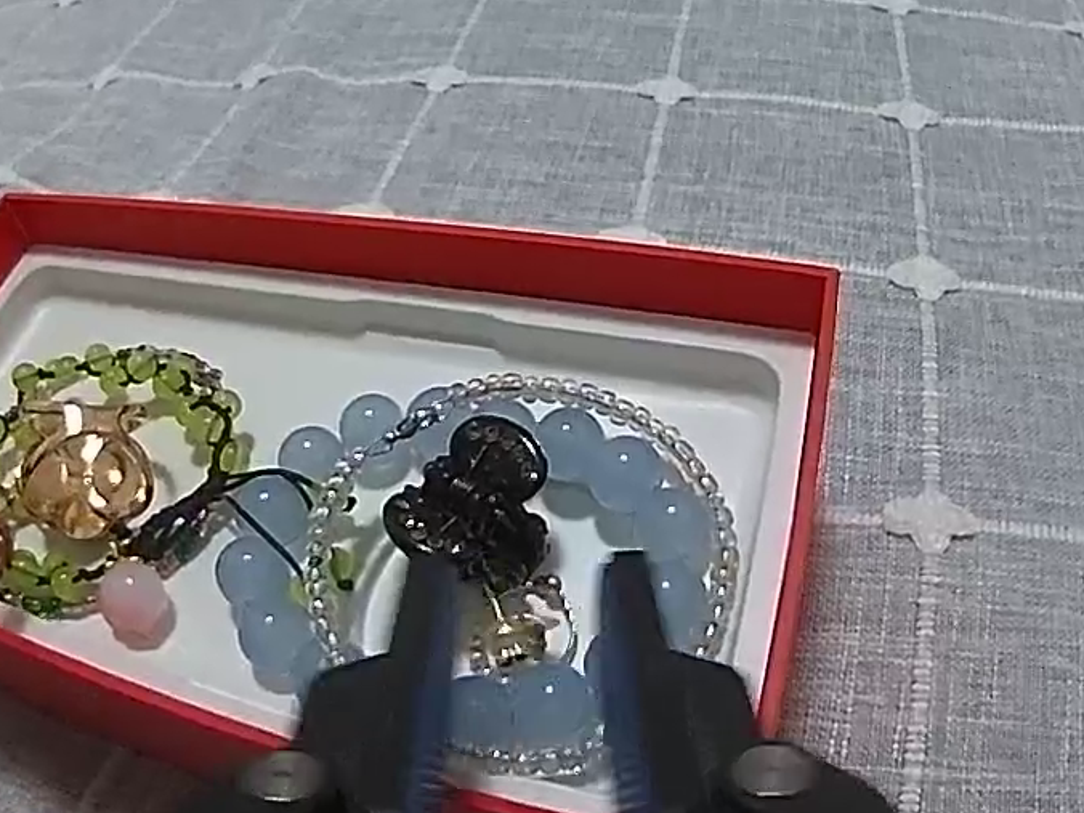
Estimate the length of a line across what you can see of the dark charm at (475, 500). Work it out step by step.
Actual span ≈ 2.3 cm
Opposite edges: (432, 460), (541, 562)
Span in the image = √((541 − 432)² + (562 − 460)²) = 149 px
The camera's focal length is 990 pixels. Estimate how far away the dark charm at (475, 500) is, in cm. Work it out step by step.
Distance from the camera = focal length × actual span / span in the image = 990 × 2.3 / 149 = 15.3 cm
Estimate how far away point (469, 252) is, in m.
0.177
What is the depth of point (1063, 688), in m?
0.155
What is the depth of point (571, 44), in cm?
33.2
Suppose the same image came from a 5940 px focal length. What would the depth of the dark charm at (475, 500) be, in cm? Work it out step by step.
Distance from the camera = focal length × actual span / span in the image = 5940 × 2.3 / 149 = 91.7 cm
